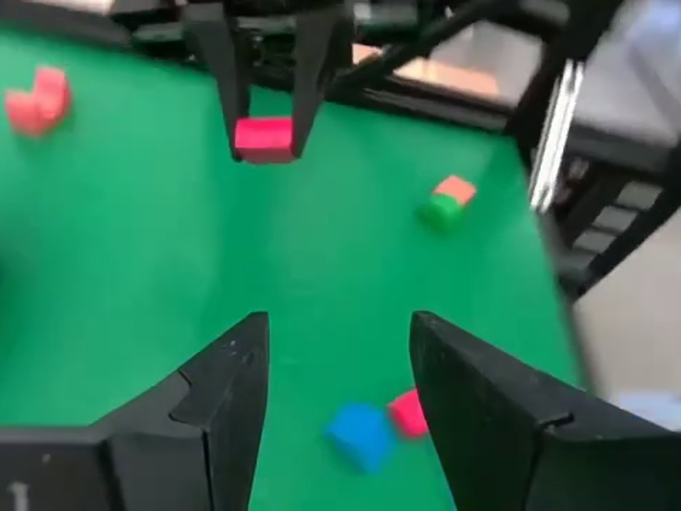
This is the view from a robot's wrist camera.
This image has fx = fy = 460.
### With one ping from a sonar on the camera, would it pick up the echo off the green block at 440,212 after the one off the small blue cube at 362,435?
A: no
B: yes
B

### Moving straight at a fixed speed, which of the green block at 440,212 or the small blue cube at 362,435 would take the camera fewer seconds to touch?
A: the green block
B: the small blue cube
B

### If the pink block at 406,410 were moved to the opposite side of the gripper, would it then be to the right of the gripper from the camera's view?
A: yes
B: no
B

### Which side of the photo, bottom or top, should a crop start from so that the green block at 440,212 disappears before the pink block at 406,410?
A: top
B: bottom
A

